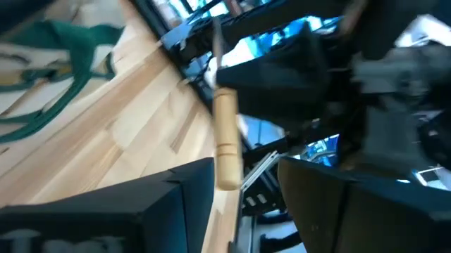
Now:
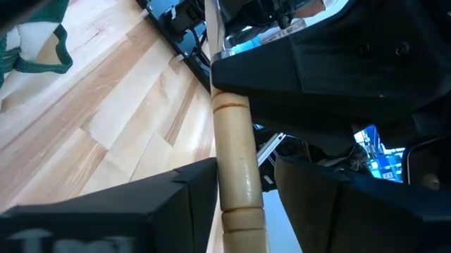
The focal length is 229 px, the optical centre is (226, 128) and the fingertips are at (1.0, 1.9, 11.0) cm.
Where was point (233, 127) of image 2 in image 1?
[225, 111]
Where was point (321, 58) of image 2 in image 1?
[277, 70]
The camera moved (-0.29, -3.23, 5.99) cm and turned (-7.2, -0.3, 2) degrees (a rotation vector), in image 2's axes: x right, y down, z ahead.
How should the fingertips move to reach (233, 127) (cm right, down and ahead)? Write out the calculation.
Match in image 1: (225, 111)
Lens distortion: small
Corrected for the turn = (225, 111) rotated by (7.2, 0.3, -2) degrees = (225, 82)
Disparity in y = 82 - 127 = -45 px
Pixels from centre = 82 - 128 = -46 px
Depth = (focal length * move down - pixels from centre * move ahead) / disparity = (229 * (-3.23) - (-46) * 5.99) / (-45) = (-739.67 - (-275.54)) / (-45) = -464.13 / (-45) = 10.3 cm
Right of the camera = (x - centre x) * depth / focal length = (233 - 226) * 10.3 / 229 = 0.3 cm
Down from the camera = (y - centre y) * depth / focal length = (127 - 128) * 10.3 / 229 = 0.0 cm
Offset = (right, down, depth) - fingertips = (0.3, 0.0, 10.3) - (1.0, 1.9, 11.0) = (-0.7, -1.9, -0.7) cm
Is that point where the fingertips would close? no
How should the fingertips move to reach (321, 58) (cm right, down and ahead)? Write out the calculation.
Match in image 1: (277, 70)
Lens distortion: small
Corrected for the turn = (277, 70) rotated by (7.2, 0.3, -2) degrees = (278, 36)
Disparity in x = 278 - 321 = -43 px
Pixels from centre = 278 - 226 = 52 px
Depth = (focal length * move right - pixels from centre * move ahead) / disparity = (229 * (-0.29) - 52 * 5.99) / (-43) = (-66.41 - 311.48) / (-43) = -377.89 / (-43) = 8.8 cm
Right of the camera = (x - centre x) * depth / focal length = (321 - 226) * 8.8 / 229 = 3.7 cm
Down from the camera = (y - centre y) * depth / focal length = (58 - 128) * 8.8 / 229 = -2.7 cm
Offset = (right, down, depth) - fingertips = (3.7, -2.7, 8.8) - (1.0, 1.9, 11.0) = (2.7, -4.6, -2.2) cm
Is that point where the fingertips would close? no
